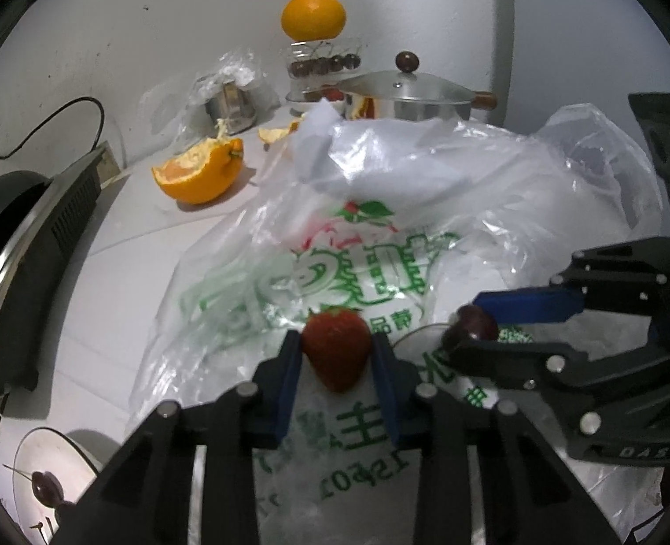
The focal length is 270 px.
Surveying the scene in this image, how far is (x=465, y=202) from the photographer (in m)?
0.145

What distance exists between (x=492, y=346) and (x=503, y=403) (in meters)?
0.032

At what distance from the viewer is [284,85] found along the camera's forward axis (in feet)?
1.367

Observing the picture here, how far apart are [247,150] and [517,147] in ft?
1.017

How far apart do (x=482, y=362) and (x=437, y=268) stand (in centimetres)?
7.6

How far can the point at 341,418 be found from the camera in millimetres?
111

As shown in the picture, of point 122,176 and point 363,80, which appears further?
point 122,176

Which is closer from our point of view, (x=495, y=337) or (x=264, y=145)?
(x=495, y=337)

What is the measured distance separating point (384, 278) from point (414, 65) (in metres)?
0.258

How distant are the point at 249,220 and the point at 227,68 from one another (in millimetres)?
349

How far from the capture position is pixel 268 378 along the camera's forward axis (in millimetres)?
86

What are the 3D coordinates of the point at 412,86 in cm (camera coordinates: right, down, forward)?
(8.4, -20.1, 23.2)

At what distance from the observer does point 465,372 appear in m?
0.104

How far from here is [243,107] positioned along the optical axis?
34.4 cm

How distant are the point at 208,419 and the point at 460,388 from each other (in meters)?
0.110

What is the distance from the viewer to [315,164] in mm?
93

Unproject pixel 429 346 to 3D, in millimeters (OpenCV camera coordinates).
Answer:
(49, 38, 129)

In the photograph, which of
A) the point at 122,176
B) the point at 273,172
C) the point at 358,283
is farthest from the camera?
the point at 122,176

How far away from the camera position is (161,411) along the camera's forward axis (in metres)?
0.062

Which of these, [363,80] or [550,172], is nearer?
[550,172]

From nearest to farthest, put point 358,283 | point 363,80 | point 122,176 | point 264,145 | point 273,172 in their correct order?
point 273,172 < point 358,283 < point 363,80 < point 264,145 < point 122,176

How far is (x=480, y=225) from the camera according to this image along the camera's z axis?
15.0 centimetres

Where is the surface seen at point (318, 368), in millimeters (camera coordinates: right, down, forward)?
(-7, 42, 112)
